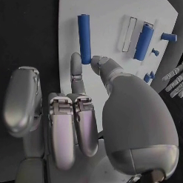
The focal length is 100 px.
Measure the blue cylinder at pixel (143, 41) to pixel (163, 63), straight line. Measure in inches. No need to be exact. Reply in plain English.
Straight-line distance, the blue cylinder at pixel (143, 41) to pixel (163, 63): 12 inches.
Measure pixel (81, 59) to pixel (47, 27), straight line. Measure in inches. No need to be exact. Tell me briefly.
Straight-line distance, pixel (81, 59) to pixel (47, 27): 2 inches.
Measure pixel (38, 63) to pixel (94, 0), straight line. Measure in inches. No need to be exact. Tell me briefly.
Straight-line distance, pixel (38, 63) to pixel (94, 0): 4 inches.
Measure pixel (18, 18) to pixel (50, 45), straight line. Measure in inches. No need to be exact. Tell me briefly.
Straight-line distance, pixel (18, 18) to pixel (50, 45): 2 inches.
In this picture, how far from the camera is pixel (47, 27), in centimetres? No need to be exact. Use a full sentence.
Along the camera's viewing axis, pixel (47, 27) is 11 centimetres out.
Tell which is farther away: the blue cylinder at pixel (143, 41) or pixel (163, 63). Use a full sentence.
Checking the blue cylinder at pixel (143, 41) against pixel (163, 63), the farther from the camera turns out to be pixel (163, 63).
